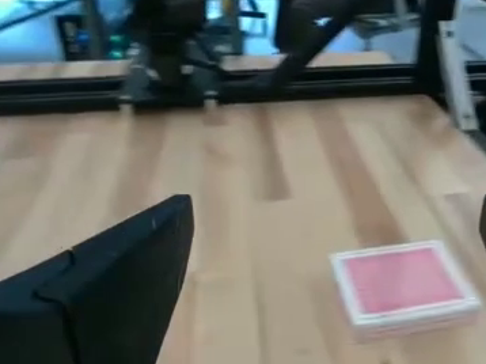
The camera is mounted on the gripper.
How long do you think the pink card box is? No need to be exact. Spell it out.
Answer:
Four inches
